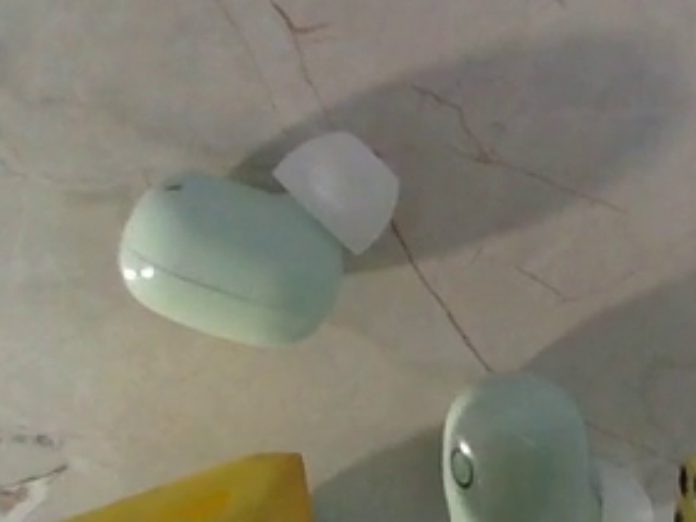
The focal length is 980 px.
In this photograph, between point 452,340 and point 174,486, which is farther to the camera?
point 452,340

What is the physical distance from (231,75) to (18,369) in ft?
0.128

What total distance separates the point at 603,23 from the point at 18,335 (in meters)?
0.071

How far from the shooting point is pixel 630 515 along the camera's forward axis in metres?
0.117

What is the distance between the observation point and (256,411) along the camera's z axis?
4.43 inches

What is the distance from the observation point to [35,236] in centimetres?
10.7

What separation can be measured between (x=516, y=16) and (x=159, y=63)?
0.123 feet

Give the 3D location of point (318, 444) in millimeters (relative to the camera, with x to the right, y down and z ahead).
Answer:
(-3, 20, 114)

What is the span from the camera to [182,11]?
0.101m

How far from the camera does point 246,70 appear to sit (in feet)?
0.336

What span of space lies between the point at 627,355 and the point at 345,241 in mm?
37

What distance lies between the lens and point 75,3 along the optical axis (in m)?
0.100

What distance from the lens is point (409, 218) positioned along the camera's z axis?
107 mm

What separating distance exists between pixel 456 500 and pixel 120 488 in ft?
0.122

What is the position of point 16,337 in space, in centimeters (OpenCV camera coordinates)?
(-3.5, 0.8, 11.0)

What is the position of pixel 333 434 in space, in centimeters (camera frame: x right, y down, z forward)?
(-0.1, 1.9, 11.3)

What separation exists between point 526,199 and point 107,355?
4.8cm

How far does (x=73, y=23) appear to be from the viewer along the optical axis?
0.331 ft

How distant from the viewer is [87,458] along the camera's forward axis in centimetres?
11.4
